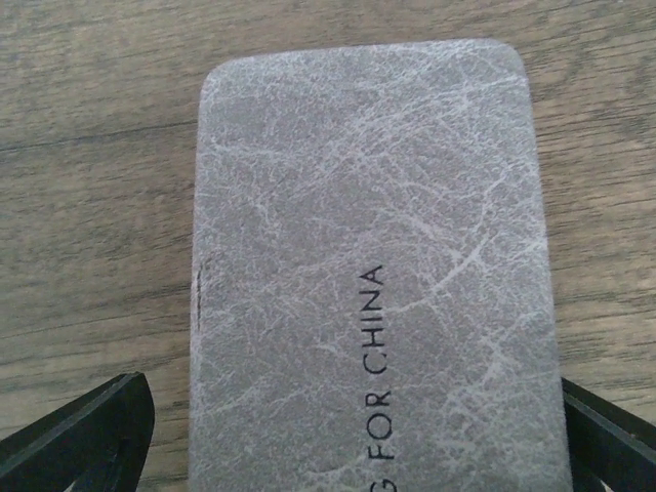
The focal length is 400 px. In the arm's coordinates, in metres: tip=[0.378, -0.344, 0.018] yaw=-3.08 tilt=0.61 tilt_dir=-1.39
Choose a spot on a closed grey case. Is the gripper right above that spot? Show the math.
Closed grey case: at (369, 278)
Going straight down, the gripper lands at: (334, 395)
Offset right in the picture ≈ 0.010 m
Offset up in the picture ≈ 0.024 m
Picture right, in the arm's axes = (cos(yaw), sin(yaw)) = (cos(-3.08), sin(-3.08)) = (-0.998, -0.062)
Picture up, in the arm's axes = (-sin(yaw), cos(yaw)) = (0.062, -0.998)
Move = offset right × picture right + offset up × picture up = 0.010 × (-0.998, -0.062) + 0.024 × (0.062, -0.998) = (-0.008, -0.025) m
Goal = tip + move = (0.378, -0.344) + (-0.008, -0.025) = (0.370, -0.369) m
Distance to move = √((-0.008)² + (-0.025)²) = 0.026 m
Lined up (within 0.02 m)? 0.026 ≥ 0.02, so no
